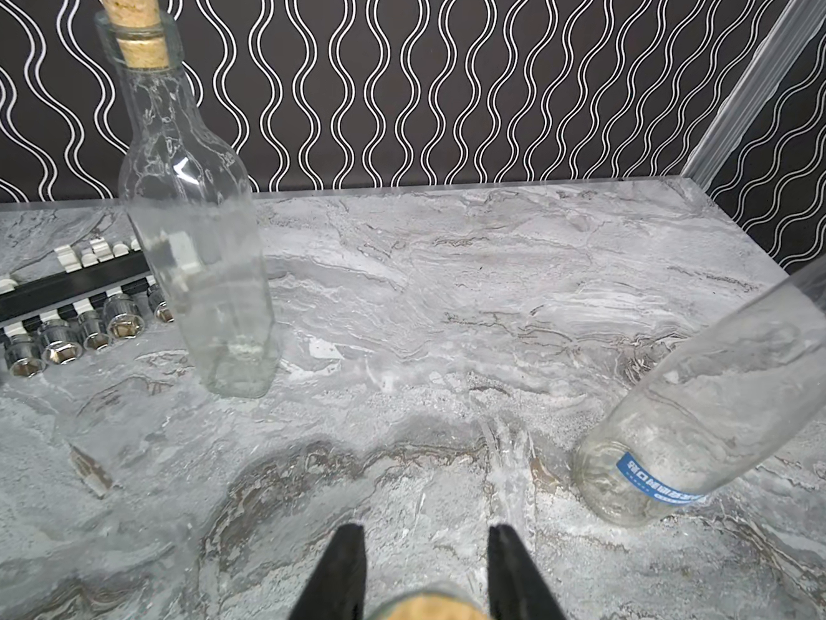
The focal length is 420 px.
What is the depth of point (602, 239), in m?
0.577
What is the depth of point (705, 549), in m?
0.339
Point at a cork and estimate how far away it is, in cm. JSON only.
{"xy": [128, 5], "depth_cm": 16.9}
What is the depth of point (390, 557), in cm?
30.0
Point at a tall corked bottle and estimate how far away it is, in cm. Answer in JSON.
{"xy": [182, 180], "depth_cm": 21.5}
